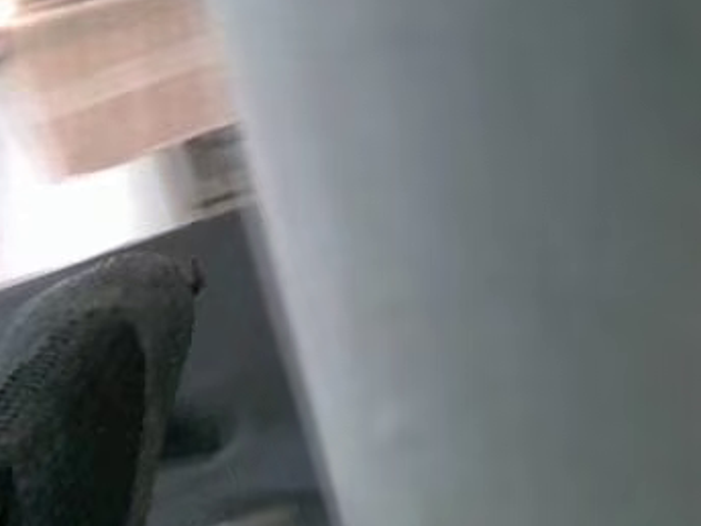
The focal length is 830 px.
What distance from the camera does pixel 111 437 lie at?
0.075 m

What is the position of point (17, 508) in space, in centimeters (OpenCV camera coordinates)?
(-2.5, 1.9, 6.5)

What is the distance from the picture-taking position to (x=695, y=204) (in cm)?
4.0

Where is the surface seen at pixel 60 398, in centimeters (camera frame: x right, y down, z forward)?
(-2.4, 1.1, 7.0)

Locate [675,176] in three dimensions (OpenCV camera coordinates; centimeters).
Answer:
(1.6, -0.4, 3.9)

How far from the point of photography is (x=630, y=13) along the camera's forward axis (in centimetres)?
3.5

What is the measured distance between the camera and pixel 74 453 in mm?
70

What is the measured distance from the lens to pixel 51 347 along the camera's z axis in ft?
0.243

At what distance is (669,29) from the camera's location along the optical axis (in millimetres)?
35

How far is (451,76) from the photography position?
0.039 metres

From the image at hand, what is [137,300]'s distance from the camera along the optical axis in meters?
0.080

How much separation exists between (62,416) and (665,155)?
0.173 ft

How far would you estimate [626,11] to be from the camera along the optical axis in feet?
0.113
